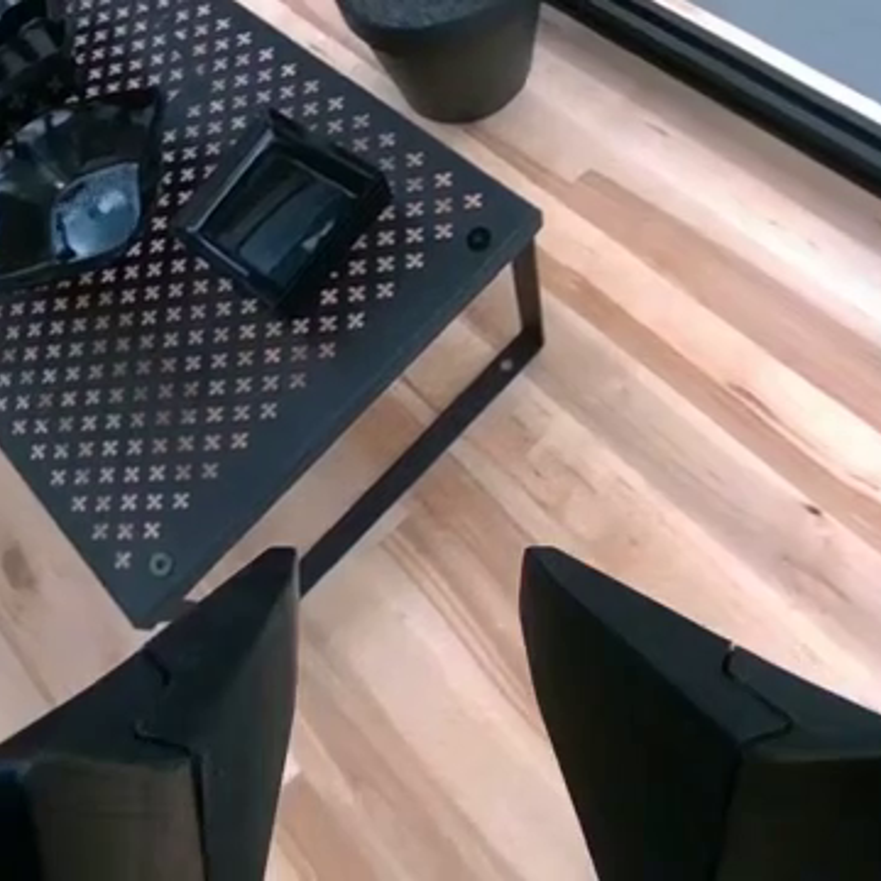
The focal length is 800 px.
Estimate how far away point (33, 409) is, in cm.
33.4
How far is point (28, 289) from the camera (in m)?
0.351
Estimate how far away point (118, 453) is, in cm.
31.6
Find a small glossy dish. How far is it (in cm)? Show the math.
Location: (72, 179)
Edges: (47, 113), (86, 269)
Apparent span = √((86 - 47)² + (269 - 113)²) = 161 px
True span ≈ 7.0 cm
Distance from the camera = focal length · true span / apparent span = 800 · 7.0 / 161 = 34.8 cm
